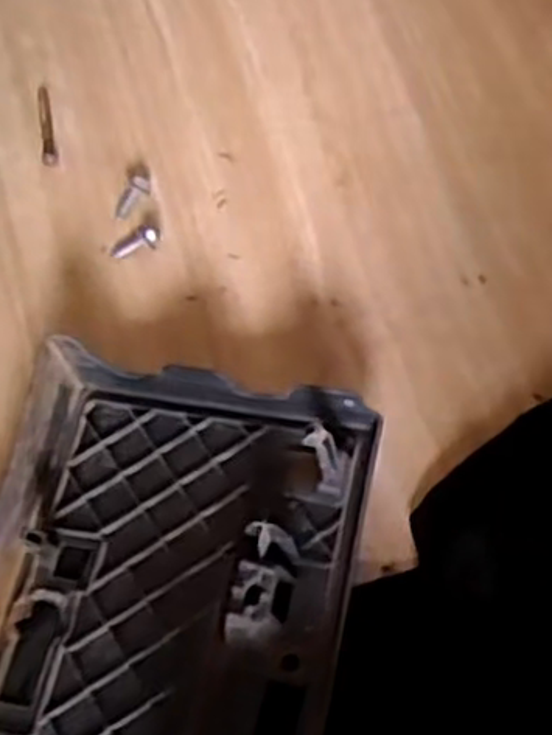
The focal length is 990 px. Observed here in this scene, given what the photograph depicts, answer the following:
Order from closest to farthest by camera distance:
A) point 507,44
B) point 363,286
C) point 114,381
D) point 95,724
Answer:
1. point 95,724
2. point 114,381
3. point 363,286
4. point 507,44

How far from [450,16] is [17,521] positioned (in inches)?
15.69

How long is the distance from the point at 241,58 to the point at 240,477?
279mm

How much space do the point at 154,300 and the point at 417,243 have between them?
146 mm

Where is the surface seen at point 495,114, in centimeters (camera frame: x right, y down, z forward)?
(12.8, -14.7, 57.8)

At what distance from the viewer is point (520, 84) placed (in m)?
0.589

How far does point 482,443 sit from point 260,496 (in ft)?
0.379

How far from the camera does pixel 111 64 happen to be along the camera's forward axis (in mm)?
605

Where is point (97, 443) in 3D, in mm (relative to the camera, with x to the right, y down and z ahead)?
(-86, 37, 479)

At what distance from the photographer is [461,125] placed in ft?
1.889

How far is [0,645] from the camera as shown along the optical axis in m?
0.438

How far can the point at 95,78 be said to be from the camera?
23.60 inches

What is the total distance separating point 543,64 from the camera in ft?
1.947

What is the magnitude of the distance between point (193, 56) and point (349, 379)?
0.235 metres

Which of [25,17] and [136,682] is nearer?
[136,682]

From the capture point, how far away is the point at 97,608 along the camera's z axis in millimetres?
439

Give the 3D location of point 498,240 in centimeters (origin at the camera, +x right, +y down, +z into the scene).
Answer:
(12.2, -7.0, 53.9)

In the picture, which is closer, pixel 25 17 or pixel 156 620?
pixel 156 620

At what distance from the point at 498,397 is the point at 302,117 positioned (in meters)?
0.203

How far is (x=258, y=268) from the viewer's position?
1.763ft

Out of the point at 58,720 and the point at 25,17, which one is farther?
the point at 25,17

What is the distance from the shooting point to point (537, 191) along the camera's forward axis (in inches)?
21.81

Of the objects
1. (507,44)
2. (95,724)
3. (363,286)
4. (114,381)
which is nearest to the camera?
(95,724)
